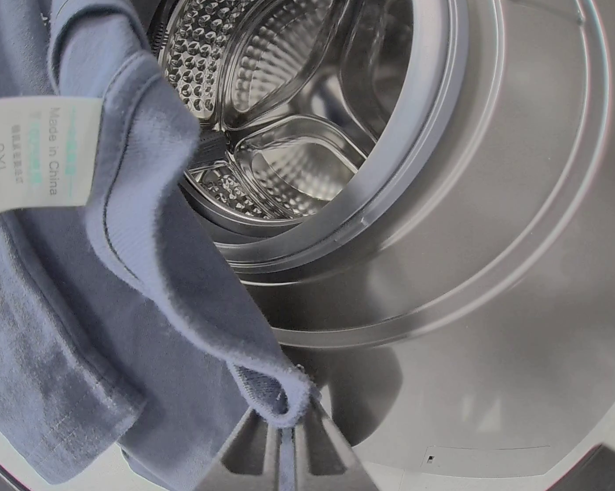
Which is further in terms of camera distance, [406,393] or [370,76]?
[370,76]

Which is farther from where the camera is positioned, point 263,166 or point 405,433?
point 263,166

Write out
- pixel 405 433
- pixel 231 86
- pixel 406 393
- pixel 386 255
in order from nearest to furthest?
pixel 386 255, pixel 406 393, pixel 405 433, pixel 231 86

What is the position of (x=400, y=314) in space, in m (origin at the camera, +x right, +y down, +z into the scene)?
(0.057, 0.041, 0.130)

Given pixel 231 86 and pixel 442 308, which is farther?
pixel 231 86

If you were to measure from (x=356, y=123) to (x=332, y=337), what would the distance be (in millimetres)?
341

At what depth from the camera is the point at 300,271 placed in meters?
0.151

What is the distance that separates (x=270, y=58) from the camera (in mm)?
365

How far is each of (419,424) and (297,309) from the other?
152 millimetres

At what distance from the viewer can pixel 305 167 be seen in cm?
43.6

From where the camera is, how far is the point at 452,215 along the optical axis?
0.324 ft

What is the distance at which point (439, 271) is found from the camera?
4.36 inches

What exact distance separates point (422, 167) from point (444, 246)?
0.039 m

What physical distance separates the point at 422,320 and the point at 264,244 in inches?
4.41

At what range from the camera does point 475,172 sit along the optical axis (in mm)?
87

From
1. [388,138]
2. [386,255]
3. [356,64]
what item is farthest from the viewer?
[356,64]

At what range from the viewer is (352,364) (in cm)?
15.8

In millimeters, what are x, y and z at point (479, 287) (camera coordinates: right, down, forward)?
(88, 20, 101)

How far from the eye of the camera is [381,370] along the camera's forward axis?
148 mm

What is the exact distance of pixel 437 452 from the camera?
159 mm

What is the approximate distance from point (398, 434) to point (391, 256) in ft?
0.620

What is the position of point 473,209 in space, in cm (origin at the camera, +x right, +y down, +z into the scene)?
(7.7, -1.8, 9.3)

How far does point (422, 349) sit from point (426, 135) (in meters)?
0.120
